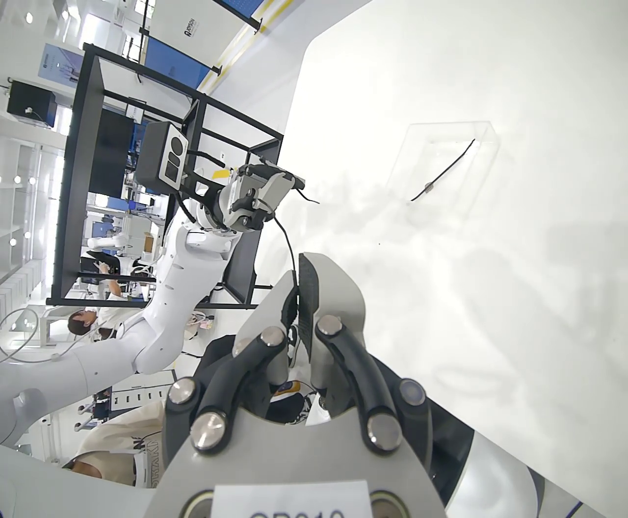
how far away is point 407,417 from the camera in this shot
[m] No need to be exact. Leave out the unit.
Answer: 0.06
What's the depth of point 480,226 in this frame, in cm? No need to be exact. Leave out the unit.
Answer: 25
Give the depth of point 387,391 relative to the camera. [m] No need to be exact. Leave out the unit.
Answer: 0.06
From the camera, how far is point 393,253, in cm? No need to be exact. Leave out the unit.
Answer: 33
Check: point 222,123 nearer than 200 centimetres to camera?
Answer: no
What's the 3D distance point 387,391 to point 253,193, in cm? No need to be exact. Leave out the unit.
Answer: 23
